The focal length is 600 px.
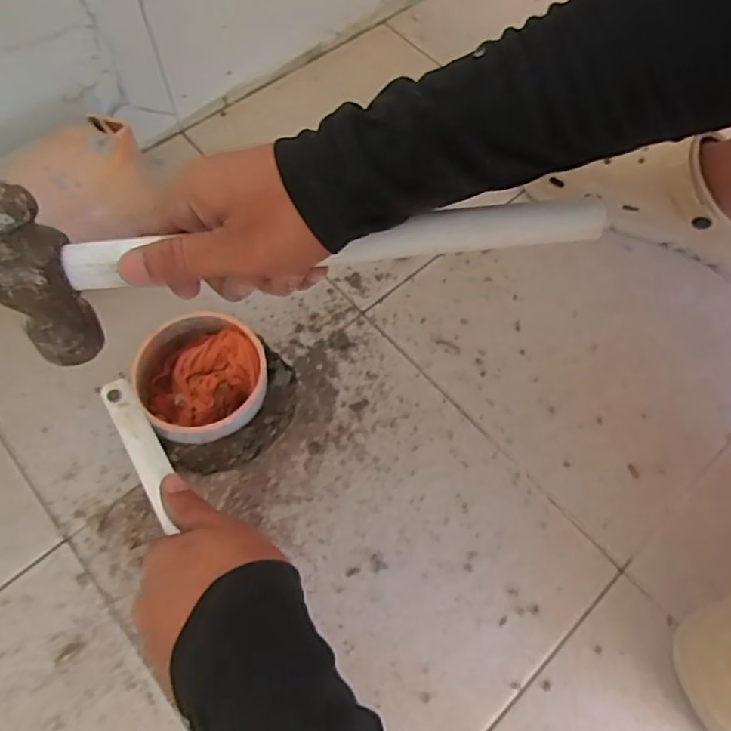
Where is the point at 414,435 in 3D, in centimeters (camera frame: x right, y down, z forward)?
(4.2, 5.7, 50.5)

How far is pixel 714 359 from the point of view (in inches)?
21.29

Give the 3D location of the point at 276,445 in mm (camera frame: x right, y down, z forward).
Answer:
(-73, 65, 498)

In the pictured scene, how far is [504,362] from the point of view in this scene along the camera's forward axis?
0.54 metres

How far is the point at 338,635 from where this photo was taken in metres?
0.44

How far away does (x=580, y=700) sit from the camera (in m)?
0.43

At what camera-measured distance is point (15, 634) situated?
43.8cm

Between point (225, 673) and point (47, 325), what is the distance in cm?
20.0

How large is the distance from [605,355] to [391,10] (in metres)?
0.50

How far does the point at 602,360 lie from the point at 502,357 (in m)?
0.09

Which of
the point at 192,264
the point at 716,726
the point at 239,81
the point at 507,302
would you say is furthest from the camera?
the point at 239,81

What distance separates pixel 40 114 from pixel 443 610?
1.754 feet

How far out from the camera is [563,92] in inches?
10.56

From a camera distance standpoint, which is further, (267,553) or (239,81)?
(239,81)

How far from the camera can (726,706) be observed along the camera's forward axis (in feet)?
1.30

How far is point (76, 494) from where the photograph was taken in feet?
1.57

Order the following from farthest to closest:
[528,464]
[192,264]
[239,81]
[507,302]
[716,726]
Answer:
[239,81], [507,302], [528,464], [716,726], [192,264]

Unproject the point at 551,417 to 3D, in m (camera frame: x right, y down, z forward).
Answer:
(0.160, 0.044, 0.514)

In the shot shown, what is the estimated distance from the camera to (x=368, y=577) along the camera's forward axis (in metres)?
0.46

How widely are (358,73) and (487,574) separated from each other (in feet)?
1.98

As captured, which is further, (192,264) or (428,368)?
(428,368)

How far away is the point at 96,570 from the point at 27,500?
80mm

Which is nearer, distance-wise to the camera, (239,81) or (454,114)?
(454,114)
